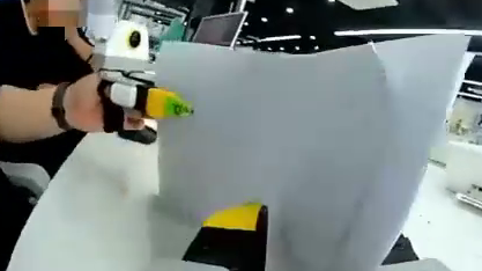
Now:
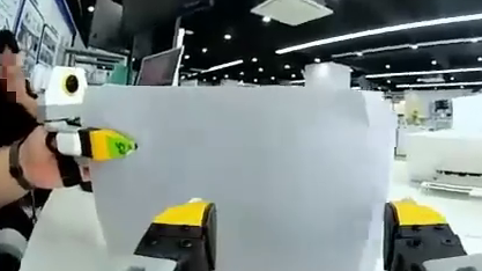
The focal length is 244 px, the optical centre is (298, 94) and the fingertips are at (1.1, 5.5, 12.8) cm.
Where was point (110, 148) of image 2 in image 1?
[166, 108]
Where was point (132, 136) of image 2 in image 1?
[188, 98]
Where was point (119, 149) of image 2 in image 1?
[175, 111]
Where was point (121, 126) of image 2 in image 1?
[178, 87]
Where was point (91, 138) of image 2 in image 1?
[149, 94]
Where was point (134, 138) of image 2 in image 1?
[191, 101]
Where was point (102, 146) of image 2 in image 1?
[158, 104]
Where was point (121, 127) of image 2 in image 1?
[178, 88]
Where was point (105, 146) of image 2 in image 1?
[162, 105]
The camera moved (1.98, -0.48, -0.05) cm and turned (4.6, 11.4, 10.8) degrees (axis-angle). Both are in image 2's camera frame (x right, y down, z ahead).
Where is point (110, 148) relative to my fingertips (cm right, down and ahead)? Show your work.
Same point in image 1: (166, 108)
Lens distortion: too large to triangulate
Depth: about 17.1 cm
Right of the camera: about -17.4 cm
Down from the camera: about 5.0 cm
From the fingertips = (right, down, depth) - fingertips = (-17.4, 5.0, 17.1) - (1.1, 5.5, 12.8) = (-18.5, -0.5, 4.3) cm
Between the fingers? no
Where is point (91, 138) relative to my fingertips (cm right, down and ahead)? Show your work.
Same point in image 1: (149, 94)
Lens distortion: too large to triangulate
Depth: about 16.1 cm
Right of the camera: about -19.0 cm
Down from the camera: about 4.0 cm
From the fingertips = (right, down, depth) - fingertips = (-19.0, 4.0, 16.1) - (1.1, 5.5, 12.8) = (-20.1, -1.5, 3.3) cm
Between the fingers? no
